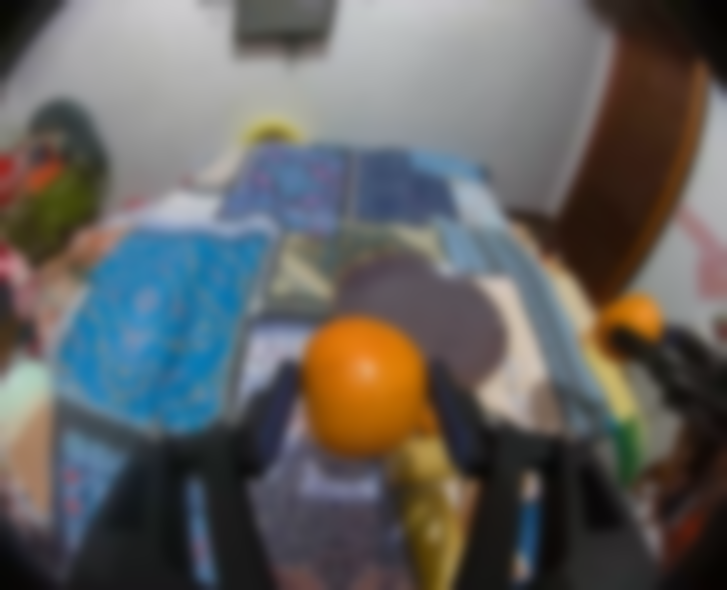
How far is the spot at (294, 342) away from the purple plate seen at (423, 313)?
Approx. 0.140 m.
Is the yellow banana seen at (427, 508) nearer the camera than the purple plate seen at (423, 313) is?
Yes.
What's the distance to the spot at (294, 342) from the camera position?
Approx. 0.248 m.
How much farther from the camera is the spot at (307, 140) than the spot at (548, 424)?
Approx. 0.921 m.
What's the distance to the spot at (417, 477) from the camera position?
Approx. 0.155 m.
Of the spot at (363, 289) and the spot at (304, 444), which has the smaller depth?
The spot at (304, 444).
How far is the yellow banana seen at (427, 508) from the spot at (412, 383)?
Approx. 0.118 m.
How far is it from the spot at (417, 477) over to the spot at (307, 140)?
Approx. 1.322 m.
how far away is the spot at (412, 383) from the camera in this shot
Approx. 0.102 m.
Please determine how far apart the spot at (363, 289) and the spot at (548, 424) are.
Approx. 0.253 m.
